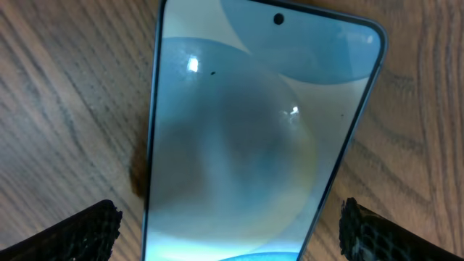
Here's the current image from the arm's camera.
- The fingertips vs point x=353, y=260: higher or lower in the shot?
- In the shot, the fingertips appear higher than point x=353, y=260.
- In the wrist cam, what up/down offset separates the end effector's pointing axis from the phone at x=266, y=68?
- Around 2.2 in up, I think.
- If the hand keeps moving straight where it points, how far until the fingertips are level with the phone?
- I'd say 0.5 in.
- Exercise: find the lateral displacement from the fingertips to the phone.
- About 0.5 in to the right, I think.
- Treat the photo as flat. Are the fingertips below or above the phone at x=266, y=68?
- In the photo, the fingertips are below the phone at x=266, y=68.
